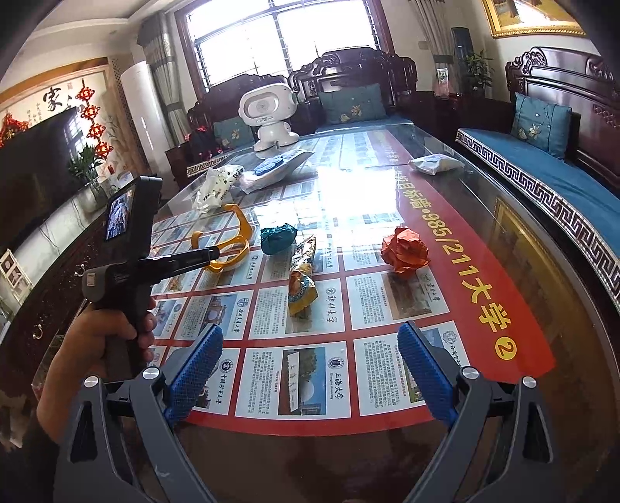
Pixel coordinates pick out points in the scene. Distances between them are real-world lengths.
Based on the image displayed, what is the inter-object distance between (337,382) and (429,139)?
81.8 cm

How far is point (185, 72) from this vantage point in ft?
5.46

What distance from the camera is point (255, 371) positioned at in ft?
0.65

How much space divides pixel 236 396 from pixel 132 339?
0.11m

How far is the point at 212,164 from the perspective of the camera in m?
1.65

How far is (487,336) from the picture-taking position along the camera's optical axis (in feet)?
0.53

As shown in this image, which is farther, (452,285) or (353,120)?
(353,120)

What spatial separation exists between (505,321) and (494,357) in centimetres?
4.3

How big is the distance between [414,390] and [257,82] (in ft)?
7.68

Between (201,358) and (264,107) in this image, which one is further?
(264,107)

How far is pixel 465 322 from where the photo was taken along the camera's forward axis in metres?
0.18

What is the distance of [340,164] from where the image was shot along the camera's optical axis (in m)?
0.58

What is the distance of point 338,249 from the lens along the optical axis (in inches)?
12.09

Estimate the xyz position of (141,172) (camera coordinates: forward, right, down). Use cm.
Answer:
(200.3, -183.0, -95.6)

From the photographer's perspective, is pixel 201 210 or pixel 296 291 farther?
pixel 201 210

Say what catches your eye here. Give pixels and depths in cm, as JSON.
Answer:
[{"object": "tissue pack", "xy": [435, 163], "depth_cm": 42.1}, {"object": "teal crumpled paper ball", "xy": [278, 238], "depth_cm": 30.4}, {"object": "orange crumpled paper ball", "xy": [405, 252], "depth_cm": 23.4}, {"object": "peel", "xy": [238, 240], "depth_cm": 36.6}, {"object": "snack wrapper", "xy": [302, 282], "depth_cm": 23.4}]

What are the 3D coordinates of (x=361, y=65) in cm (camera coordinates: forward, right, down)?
(146.3, 44.3, -162.7)

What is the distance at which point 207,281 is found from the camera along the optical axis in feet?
1.03
